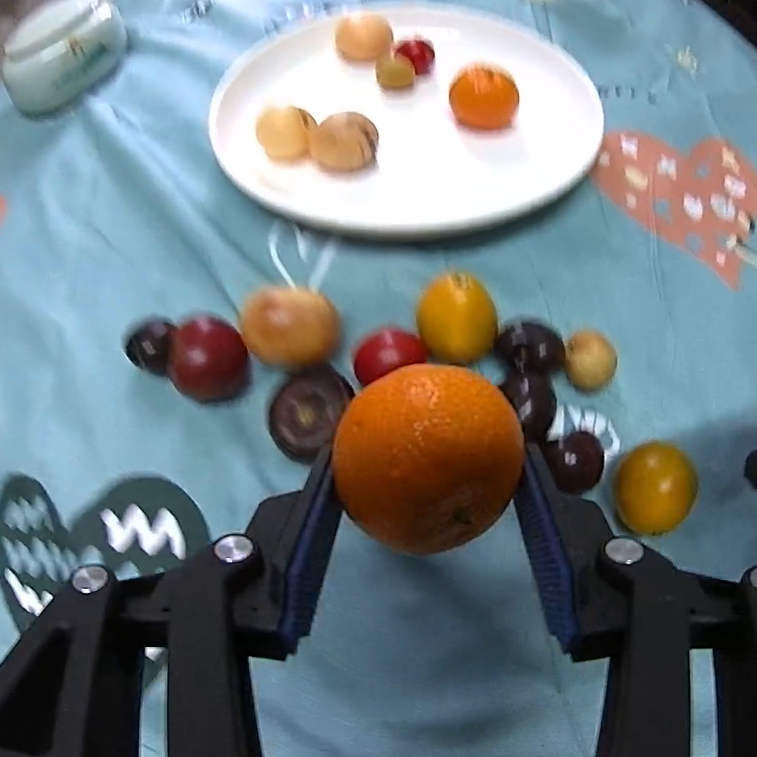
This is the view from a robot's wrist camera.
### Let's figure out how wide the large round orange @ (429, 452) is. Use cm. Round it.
4

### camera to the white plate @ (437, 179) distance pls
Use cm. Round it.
28

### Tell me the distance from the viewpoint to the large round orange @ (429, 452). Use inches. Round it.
4

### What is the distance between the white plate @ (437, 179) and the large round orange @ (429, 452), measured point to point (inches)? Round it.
9

